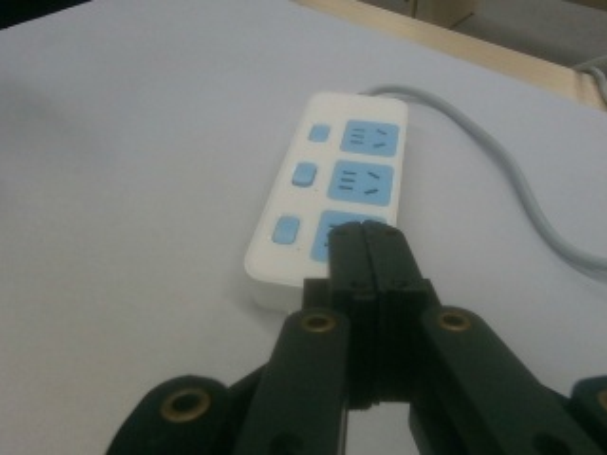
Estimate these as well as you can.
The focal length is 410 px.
At what distance from the camera does point [177, 179] appear? Answer in centimeters.
Answer: 28.7 centimetres
At what distance from the camera does point [437, 131] appear? Answer in centimeters.
Answer: 31.1 centimetres
At what distance from the camera does the power strip near [329, 200] appear? Answer in centimeters.
Answer: 22.6 centimetres
